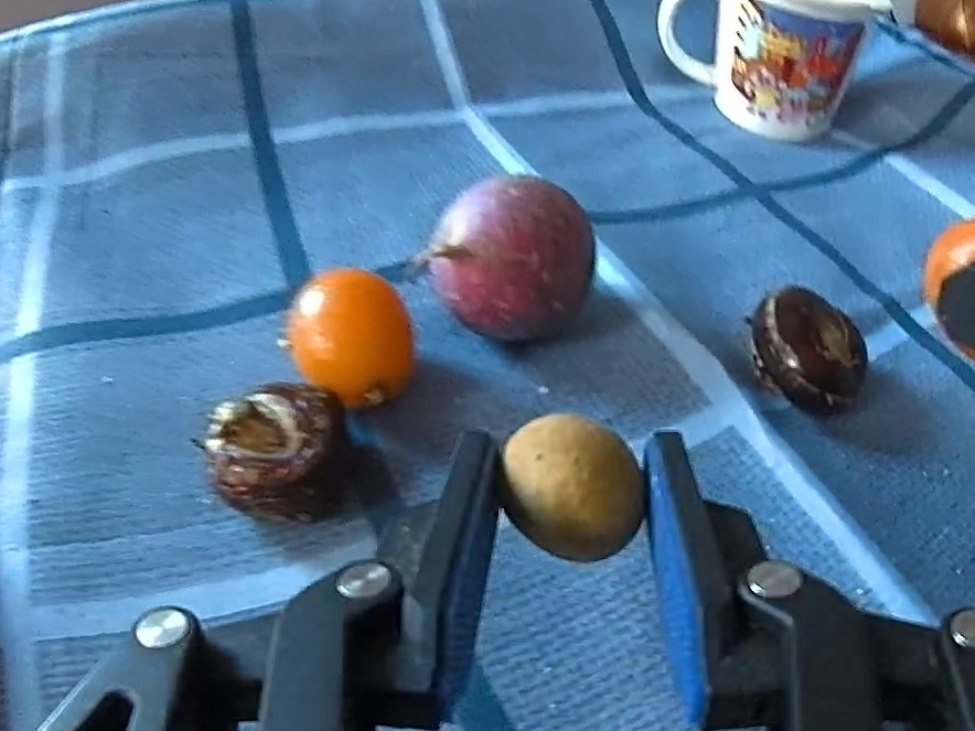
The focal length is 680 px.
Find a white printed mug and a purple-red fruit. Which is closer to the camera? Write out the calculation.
White printed mug: at (794, 7), depth ≈ 30.4 cm
Purple-red fruit: at (512, 250), depth ≈ 18.8 cm
Comparison: 18.8 < 30.4
Closer: purple-red fruit
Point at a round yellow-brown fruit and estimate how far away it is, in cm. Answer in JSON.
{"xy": [574, 484], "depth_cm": 10.6}
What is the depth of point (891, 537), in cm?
16.4
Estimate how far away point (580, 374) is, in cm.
20.4
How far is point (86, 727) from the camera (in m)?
0.046
